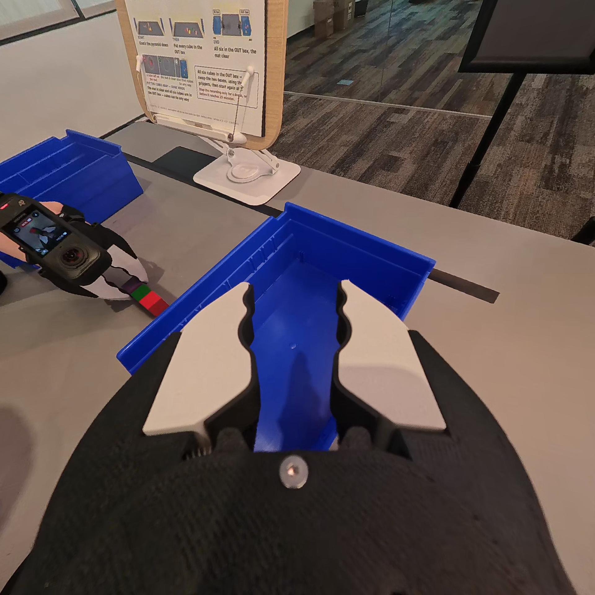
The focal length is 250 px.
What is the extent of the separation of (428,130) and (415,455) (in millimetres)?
2583

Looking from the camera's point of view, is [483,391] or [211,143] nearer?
[483,391]

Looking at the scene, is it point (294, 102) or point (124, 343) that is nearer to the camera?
point (124, 343)

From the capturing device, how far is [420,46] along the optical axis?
310.5cm

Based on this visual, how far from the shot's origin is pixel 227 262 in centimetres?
31.0

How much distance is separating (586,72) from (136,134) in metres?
1.112

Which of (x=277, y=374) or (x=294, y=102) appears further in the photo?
(x=294, y=102)

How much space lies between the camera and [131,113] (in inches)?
102.00

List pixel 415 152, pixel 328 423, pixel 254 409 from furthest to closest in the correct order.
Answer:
1. pixel 415 152
2. pixel 328 423
3. pixel 254 409

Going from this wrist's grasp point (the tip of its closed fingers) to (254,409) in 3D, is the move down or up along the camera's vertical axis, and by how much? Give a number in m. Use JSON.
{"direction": "down", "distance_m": 0.041}

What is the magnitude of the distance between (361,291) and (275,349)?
0.808ft

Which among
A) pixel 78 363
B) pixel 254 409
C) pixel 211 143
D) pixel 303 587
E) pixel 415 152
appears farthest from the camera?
pixel 415 152

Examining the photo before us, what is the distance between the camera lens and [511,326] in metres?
0.331

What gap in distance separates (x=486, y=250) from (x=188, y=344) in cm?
47.4

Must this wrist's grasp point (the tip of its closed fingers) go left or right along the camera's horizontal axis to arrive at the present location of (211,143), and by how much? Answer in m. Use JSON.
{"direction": "left", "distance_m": 0.192}

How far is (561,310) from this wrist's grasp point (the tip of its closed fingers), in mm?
404

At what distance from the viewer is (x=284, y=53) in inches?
12.74

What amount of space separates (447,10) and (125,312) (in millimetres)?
6314

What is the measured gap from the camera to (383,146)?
6.341 feet

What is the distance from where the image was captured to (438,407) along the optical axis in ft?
0.218

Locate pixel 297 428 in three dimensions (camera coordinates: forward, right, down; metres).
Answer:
(0.289, 0.000, 0.151)

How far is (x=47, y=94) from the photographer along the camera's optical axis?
6.794 ft

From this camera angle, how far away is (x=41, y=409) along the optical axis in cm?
33.2

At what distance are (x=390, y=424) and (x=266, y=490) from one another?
3.3 cm

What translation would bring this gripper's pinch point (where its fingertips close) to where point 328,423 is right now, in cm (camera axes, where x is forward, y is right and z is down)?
(14.3, 3.6, 15.2)

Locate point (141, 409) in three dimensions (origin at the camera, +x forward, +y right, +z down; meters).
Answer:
(0.066, -0.041, 0.030)

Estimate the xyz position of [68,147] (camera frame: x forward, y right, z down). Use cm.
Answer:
(58.5, -53.6, -35.2)
